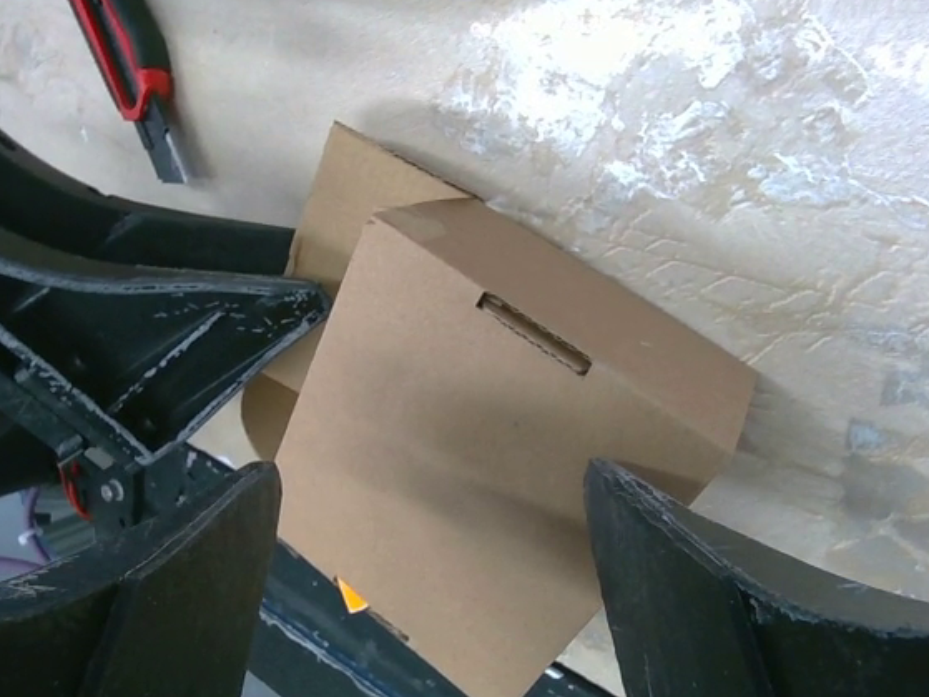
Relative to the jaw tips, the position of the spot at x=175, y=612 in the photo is lower.
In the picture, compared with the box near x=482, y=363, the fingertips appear lower.
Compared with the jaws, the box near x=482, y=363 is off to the right.
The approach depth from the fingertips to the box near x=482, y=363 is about 1.0in.
